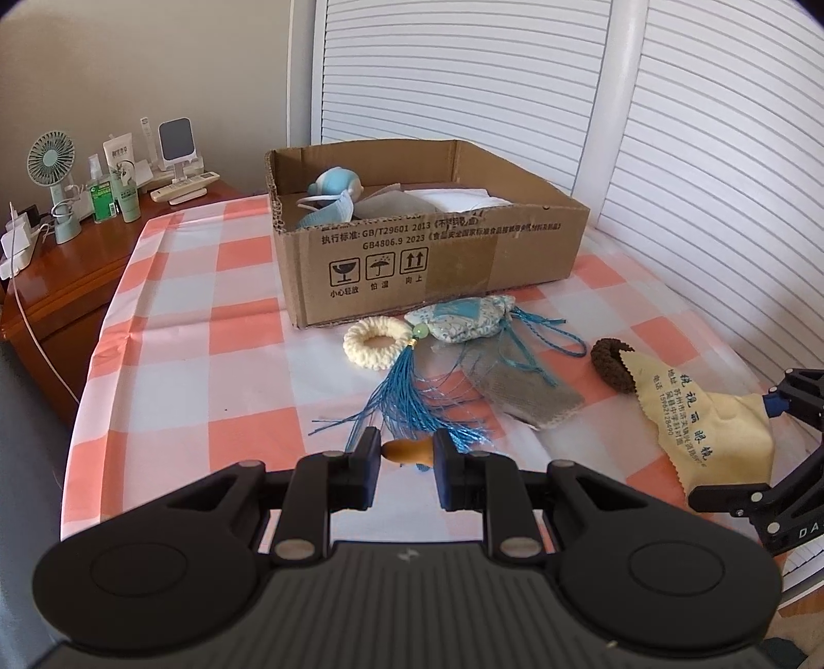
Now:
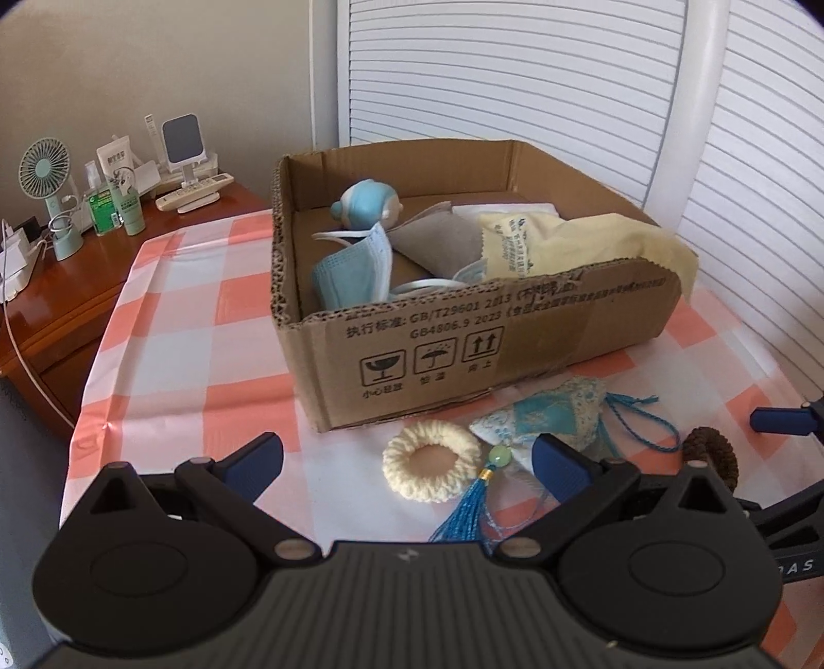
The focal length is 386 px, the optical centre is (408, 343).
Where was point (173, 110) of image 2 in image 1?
[168, 114]
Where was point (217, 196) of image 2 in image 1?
[204, 191]
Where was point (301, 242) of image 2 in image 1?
[286, 209]
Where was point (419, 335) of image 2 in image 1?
[369, 247]
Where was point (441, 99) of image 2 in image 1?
[402, 109]
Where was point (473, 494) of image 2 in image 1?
[403, 354]
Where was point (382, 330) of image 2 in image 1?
[344, 240]
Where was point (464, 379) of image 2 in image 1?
[403, 289]
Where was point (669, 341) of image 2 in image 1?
[579, 283]
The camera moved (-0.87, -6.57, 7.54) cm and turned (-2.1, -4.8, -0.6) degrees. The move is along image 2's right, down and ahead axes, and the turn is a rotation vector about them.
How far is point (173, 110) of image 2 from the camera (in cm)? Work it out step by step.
Same point in image 1: (168, 114)
Lens distortion: too large to triangulate
Depth ≈ 57.8 cm
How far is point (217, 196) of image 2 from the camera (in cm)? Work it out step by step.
Same point in image 1: (204, 191)
Lens distortion: too large to triangulate
Depth ≈ 52.6 cm
